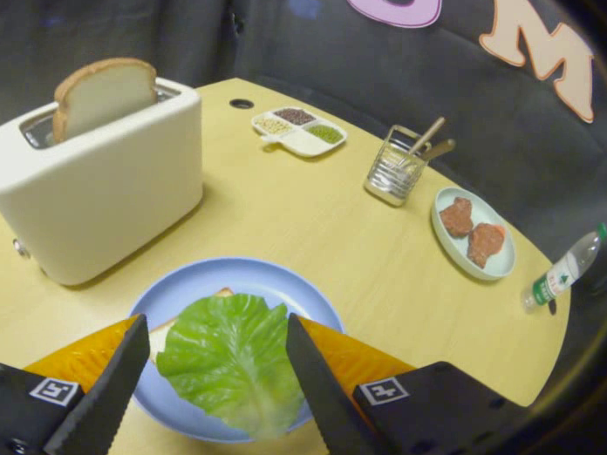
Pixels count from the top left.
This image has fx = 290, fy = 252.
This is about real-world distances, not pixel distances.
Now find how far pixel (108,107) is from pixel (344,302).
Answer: 32 centimeters.
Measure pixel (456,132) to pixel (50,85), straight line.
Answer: 99 centimeters.
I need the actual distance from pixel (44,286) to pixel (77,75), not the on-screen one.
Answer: 25 centimeters.
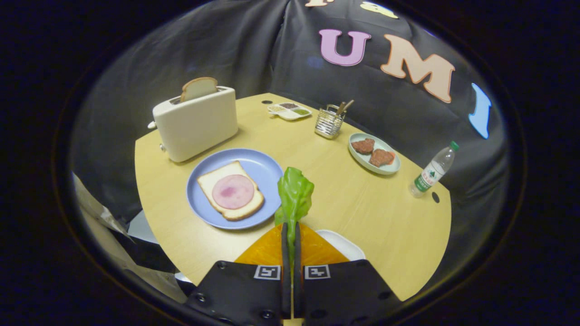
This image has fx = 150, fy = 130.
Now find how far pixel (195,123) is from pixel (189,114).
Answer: 3 centimeters.
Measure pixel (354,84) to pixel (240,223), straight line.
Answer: 79 centimeters.
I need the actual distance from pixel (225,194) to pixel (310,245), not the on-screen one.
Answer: 21 centimeters.
